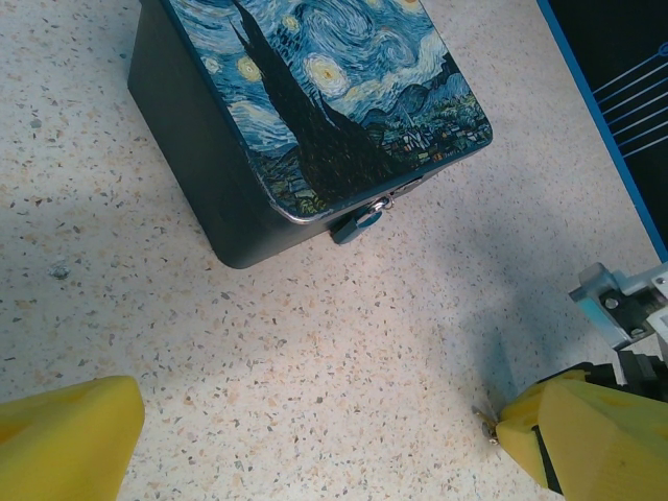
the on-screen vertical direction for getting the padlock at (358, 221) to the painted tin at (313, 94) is up
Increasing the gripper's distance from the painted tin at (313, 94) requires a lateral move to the right.
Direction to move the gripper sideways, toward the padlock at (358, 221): right.
